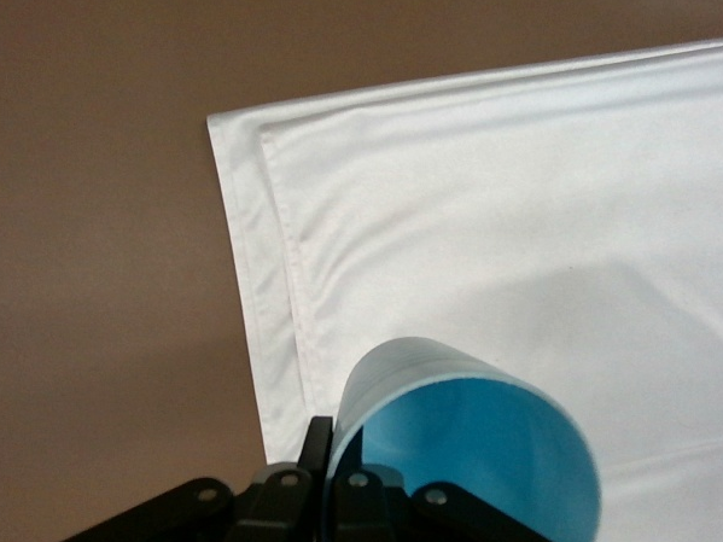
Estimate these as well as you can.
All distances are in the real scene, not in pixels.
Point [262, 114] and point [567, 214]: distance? 0.272 m
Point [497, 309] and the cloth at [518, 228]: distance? 0.072 m
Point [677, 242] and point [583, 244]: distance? 0.084 m
